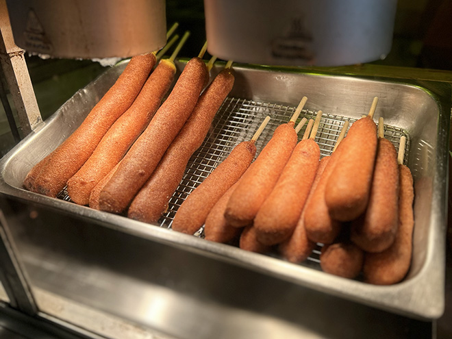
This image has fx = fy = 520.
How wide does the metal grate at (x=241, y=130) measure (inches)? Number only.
8.5
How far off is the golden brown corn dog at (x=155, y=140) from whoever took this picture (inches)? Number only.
22.2
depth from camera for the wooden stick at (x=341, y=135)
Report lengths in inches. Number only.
21.8
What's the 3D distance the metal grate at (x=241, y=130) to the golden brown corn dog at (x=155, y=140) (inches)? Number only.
5.2
